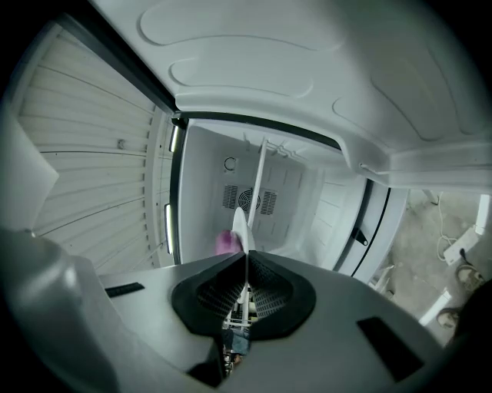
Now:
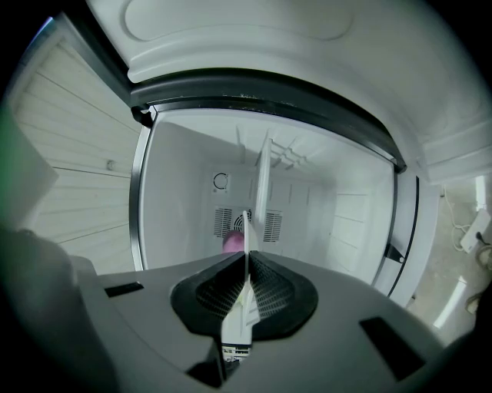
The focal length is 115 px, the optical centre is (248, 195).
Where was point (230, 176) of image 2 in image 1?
[237, 159]
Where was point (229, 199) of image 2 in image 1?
[236, 178]
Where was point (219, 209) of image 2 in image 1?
[228, 185]
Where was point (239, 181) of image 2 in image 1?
[244, 165]
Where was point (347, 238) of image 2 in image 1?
[326, 218]
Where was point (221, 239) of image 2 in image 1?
[227, 209]
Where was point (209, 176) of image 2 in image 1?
[221, 160]
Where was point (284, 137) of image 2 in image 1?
[276, 140]
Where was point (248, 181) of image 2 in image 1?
[252, 165]
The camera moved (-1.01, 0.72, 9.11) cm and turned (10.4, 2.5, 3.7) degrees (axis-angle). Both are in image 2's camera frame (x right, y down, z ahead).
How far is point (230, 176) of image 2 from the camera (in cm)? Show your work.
Same point in image 1: (237, 159)
Lens distortion: small
Without the rotation = (237, 159) rotated by (-10.4, -2.5, -3.7) degrees = (231, 182)
Shift in y = 182 - 176 = 6 px, too small to triangulate
Estimated depth ~ 32.1 cm
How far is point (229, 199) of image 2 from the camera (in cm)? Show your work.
Same point in image 1: (236, 178)
Lens distortion: small
Without the rotation = (236, 178) rotated by (-10.4, -2.5, -3.7) degrees = (231, 200)
Shift in x = 231 - 229 = 2 px, too small to triangulate
Estimated depth ~ 32.3 cm
